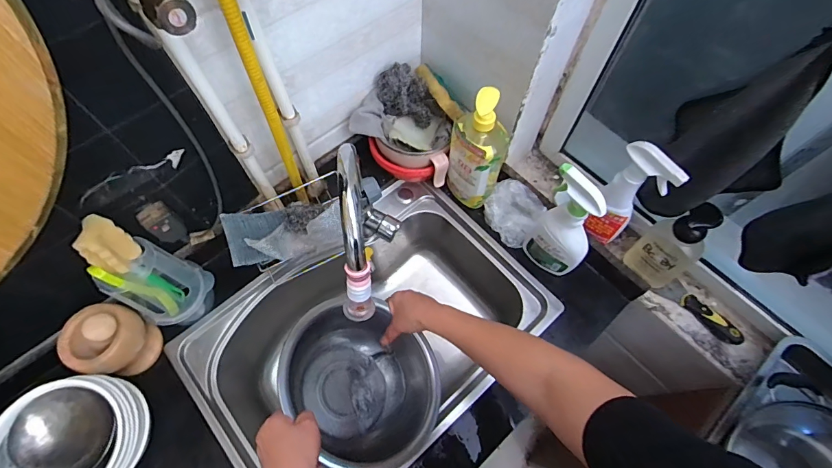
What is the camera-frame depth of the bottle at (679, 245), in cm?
67.8
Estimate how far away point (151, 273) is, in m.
0.615
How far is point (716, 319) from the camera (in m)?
0.711
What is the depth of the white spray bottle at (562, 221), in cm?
67.1
